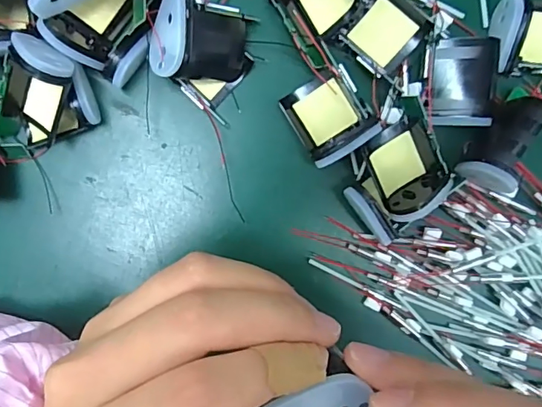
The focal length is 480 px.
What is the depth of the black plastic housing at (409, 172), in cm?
24.3
